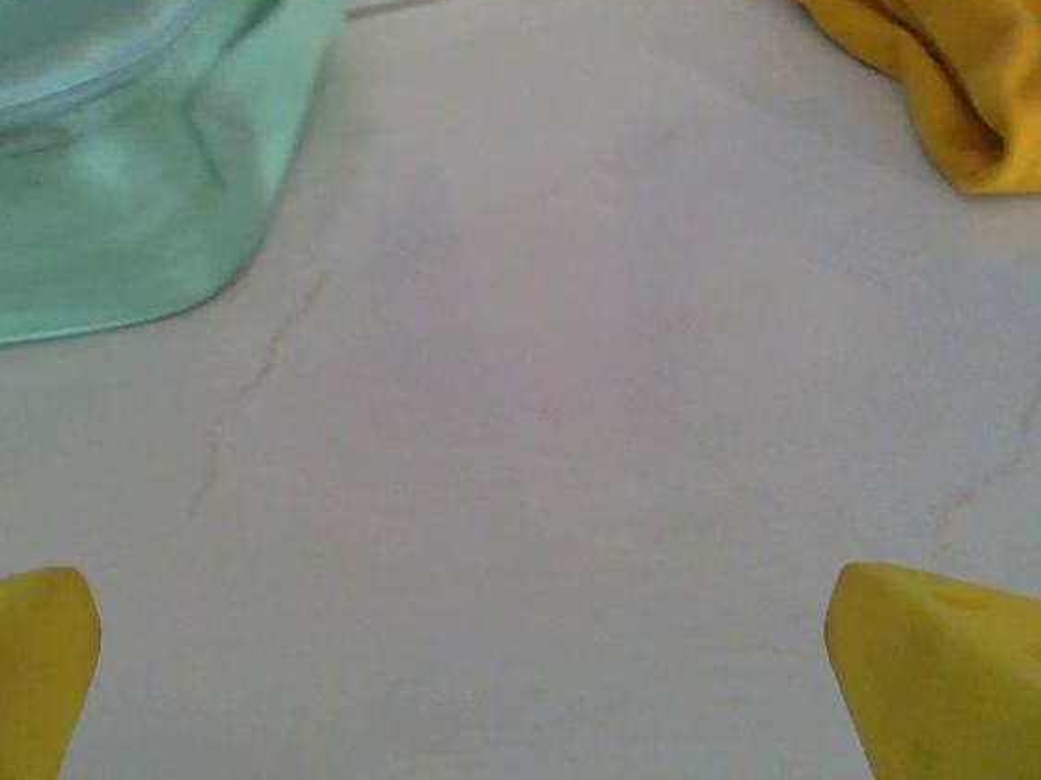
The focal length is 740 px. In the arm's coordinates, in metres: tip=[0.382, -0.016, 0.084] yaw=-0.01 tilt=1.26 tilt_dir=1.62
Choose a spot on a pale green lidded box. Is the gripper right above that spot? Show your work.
Pale green lidded box: at (38, 166)
Going straight down, the gripper lands at: (528, 766)
Error right in the picture ~ -0.123 m
Error up in the picture ~ 0.146 m
Picture right, in the arm's axes = (cos(yaw), sin(yaw)) = (cos(-0.01), sin(-0.01)) = (1.000, -0.010)
Picture up, in the arm's axes = (-sin(yaw), cos(yaw)) = (0.010, 1.000)
Move = error right * picture right + error up * picture up = -0.123 * (1.000, -0.010) + 0.146 * (0.010, 1.000) = (-0.122, 0.147) m
Target = tip + move = (0.382, -0.016) + (-0.122, 0.147) = (0.260, 0.131) m
Distance to move = sqrt((-0.122)**2 + 0.147**2) = 0.191 m
Lined up (within 0.02 m)? 0.191 >= 0.02, so no
